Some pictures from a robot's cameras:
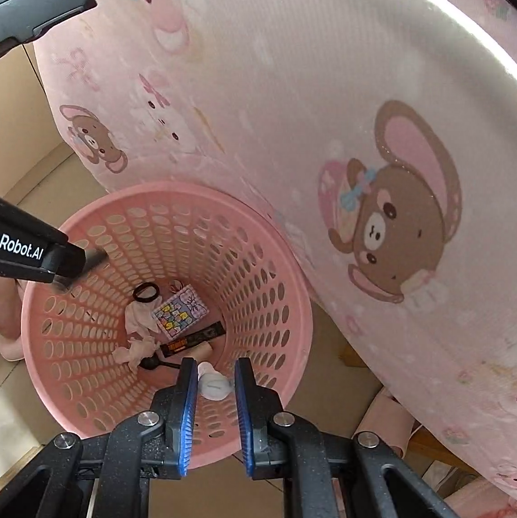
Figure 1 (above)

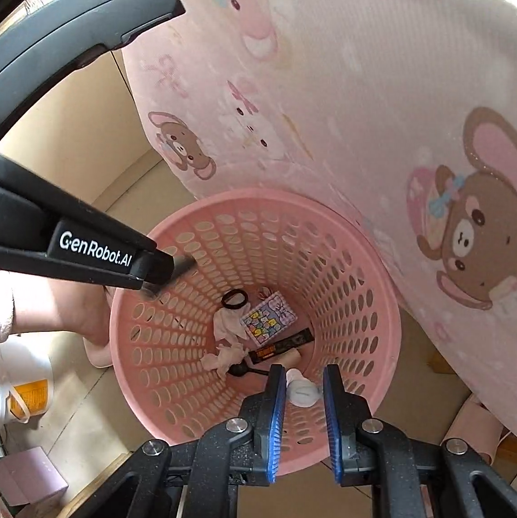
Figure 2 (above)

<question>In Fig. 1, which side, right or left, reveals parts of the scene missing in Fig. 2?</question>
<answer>Right.</answer>
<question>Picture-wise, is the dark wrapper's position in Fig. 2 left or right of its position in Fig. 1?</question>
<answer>Right.</answer>
